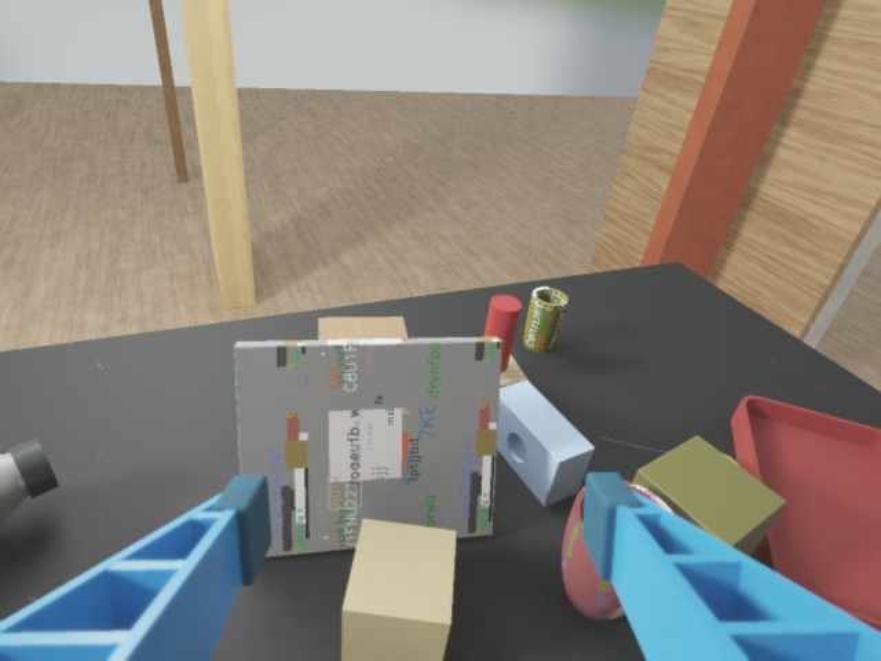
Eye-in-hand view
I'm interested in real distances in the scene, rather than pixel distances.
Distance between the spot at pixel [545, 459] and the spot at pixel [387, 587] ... 13.7 cm
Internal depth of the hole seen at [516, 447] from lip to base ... 0.3 cm
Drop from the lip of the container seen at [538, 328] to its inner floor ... 4.9 cm
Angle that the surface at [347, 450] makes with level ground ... 67 deg
